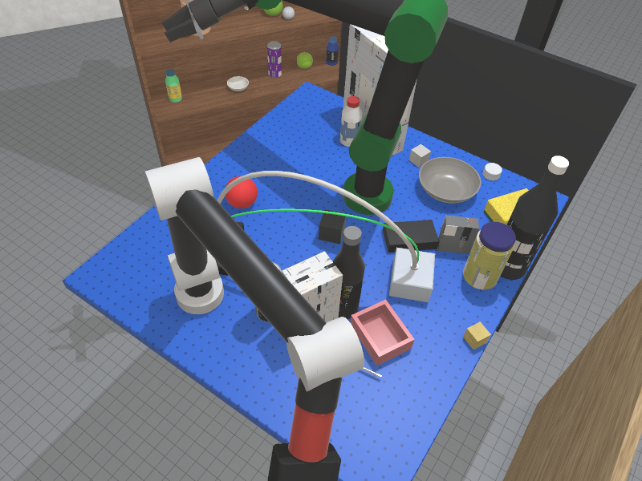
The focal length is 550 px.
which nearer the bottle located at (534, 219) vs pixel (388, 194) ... The bottle located at (534, 219).
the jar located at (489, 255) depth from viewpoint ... 1.06 meters.
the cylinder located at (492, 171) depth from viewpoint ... 1.34 meters.
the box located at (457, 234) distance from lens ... 1.16 meters.
